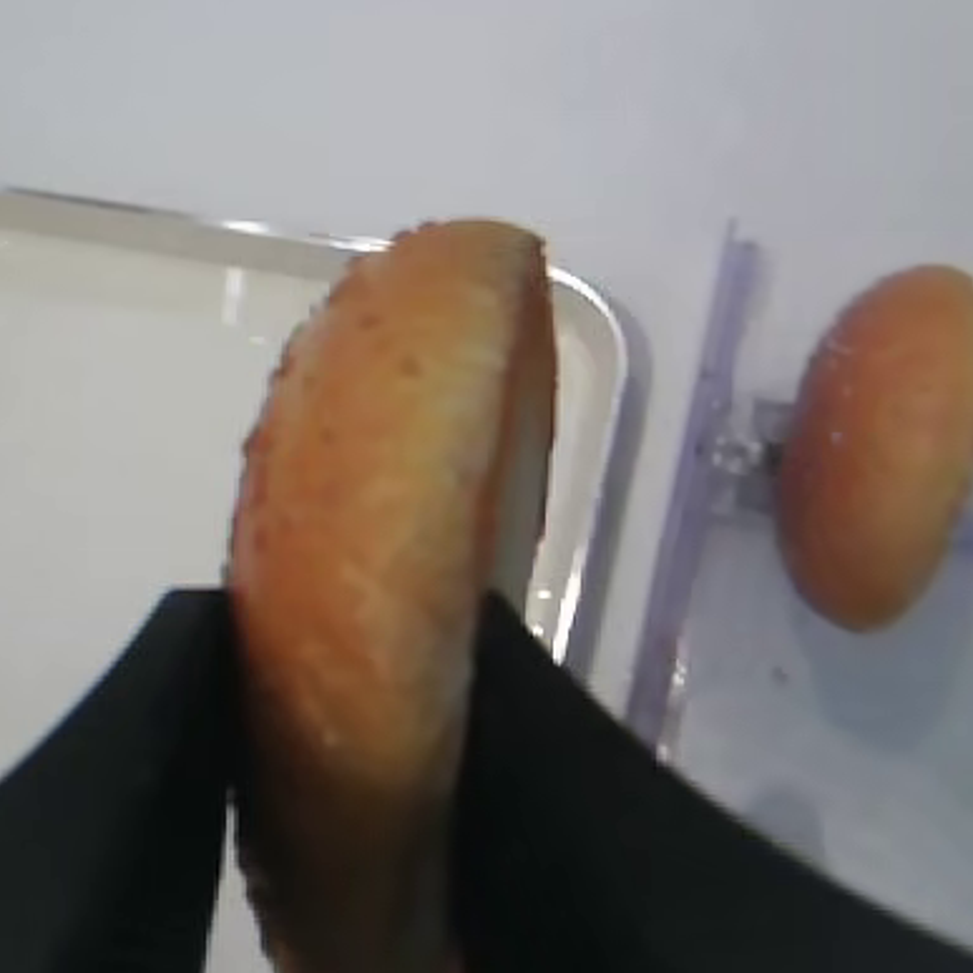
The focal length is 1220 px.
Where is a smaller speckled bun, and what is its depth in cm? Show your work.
Position in the image: (901, 380)
Edge pixels: (835, 622), (934, 266)
Size in the image = √((934 − 835)² + (622 − 266)²) = 370 px
Physical size ≈ 8.7 cm
Distance from the camera = focal length × physical size ÷ size in the image = 1220 × 8.7 ÷ 370 = 28.7 cm
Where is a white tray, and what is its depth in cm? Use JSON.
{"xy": [69, 355], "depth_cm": 42.6}
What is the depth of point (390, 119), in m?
0.41
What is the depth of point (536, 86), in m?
0.40
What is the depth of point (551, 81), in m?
0.40
